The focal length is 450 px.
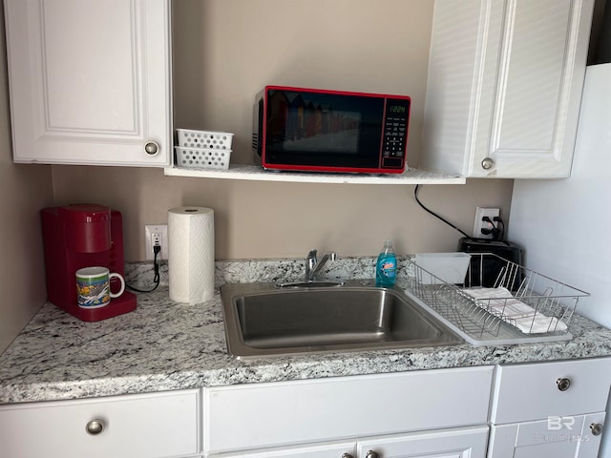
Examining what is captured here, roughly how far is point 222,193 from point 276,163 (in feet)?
1.14

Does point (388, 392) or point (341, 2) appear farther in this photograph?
point (341, 2)

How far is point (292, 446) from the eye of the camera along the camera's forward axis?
114cm

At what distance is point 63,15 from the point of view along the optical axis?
3.56 ft

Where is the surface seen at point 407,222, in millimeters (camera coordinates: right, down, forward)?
(390, -24, 1742)

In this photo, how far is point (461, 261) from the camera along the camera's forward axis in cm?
161

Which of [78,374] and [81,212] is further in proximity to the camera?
[81,212]

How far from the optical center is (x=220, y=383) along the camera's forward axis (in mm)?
1061

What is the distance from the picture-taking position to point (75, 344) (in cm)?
114

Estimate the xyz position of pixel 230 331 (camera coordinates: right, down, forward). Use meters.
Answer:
(-0.20, 0.28, 1.24)

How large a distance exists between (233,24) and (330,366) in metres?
1.10

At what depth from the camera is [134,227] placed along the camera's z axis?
1.53 metres

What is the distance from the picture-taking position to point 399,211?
1.73 metres

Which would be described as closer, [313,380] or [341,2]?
[313,380]

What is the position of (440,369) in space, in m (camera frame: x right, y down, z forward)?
(0.36, 0.37, 1.20)

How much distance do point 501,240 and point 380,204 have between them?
1.61 feet

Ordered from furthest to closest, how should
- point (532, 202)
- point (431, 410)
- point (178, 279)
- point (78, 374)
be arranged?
1. point (532, 202)
2. point (178, 279)
3. point (431, 410)
4. point (78, 374)

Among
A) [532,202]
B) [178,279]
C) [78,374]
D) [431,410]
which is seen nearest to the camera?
[78,374]

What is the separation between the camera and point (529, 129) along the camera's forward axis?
141 centimetres

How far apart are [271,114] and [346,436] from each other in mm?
876

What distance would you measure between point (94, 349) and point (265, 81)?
97 cm

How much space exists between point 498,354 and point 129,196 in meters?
1.22

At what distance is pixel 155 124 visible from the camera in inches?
46.5
